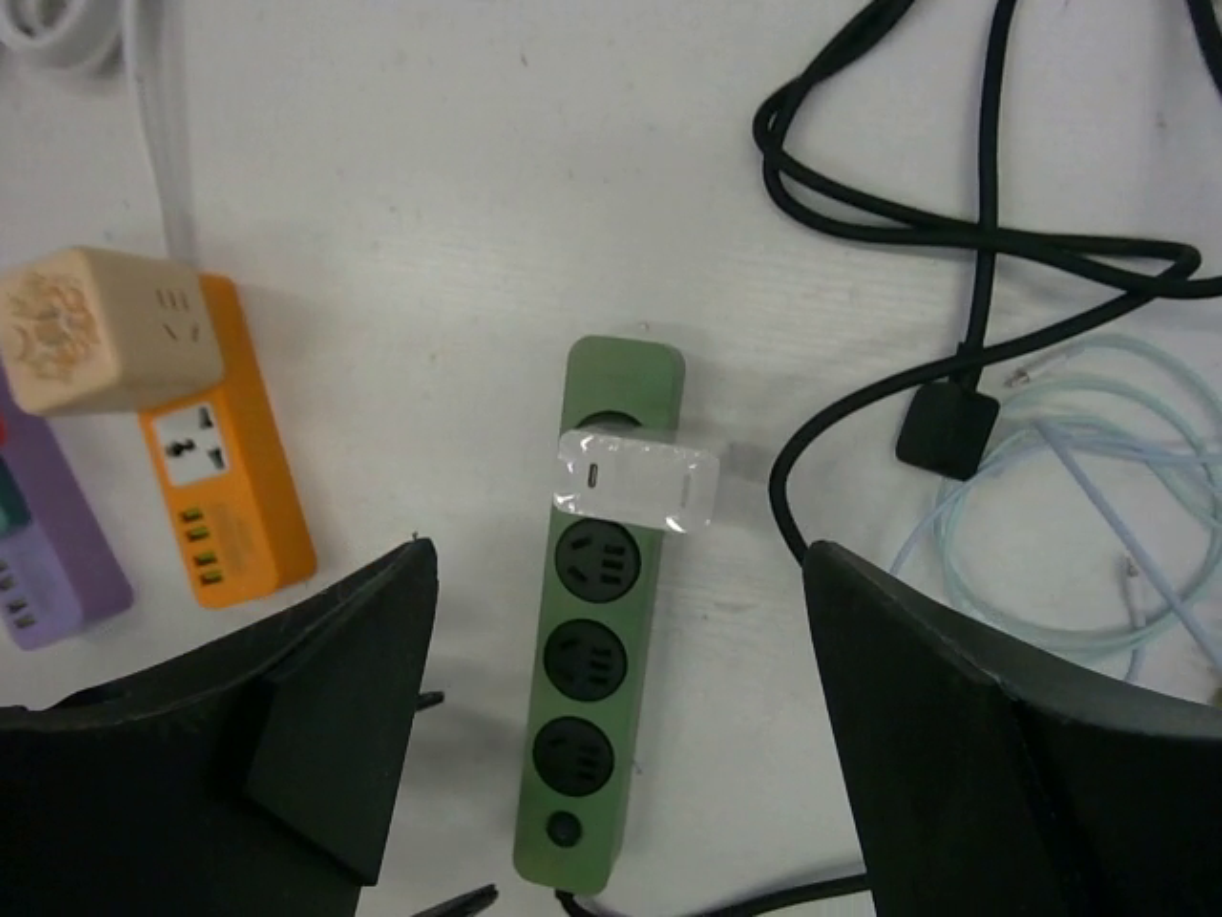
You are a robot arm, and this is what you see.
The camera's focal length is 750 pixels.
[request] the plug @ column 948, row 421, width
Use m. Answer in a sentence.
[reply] The span of the plug @ column 948, row 421 from edge to edge is 0.04 metres.
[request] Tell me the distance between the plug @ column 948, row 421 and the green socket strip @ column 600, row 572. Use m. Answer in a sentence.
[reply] Taking depth into account, the plug @ column 948, row 421 and the green socket strip @ column 600, row 572 are 0.15 metres apart.
